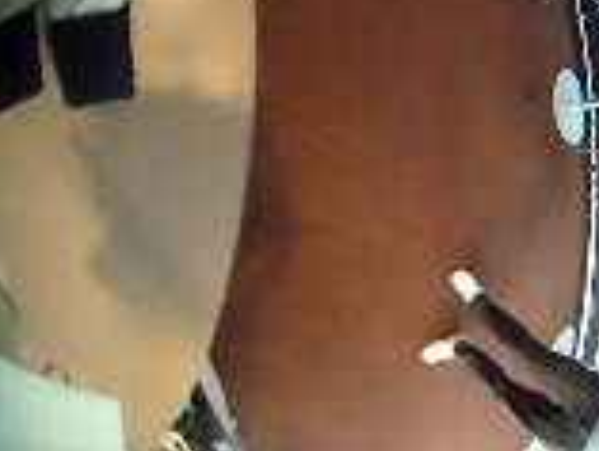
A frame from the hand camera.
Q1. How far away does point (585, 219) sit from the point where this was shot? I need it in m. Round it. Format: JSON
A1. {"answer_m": 1.6}

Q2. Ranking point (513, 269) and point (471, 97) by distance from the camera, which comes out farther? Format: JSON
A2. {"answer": "point (513, 269)"}

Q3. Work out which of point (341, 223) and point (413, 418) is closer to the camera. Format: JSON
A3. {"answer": "point (341, 223)"}

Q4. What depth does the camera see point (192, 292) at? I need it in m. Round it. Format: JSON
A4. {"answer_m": 0.3}

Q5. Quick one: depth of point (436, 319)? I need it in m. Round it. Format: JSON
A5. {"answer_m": 1.3}

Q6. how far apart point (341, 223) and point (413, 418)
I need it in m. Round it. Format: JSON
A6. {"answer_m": 1.2}

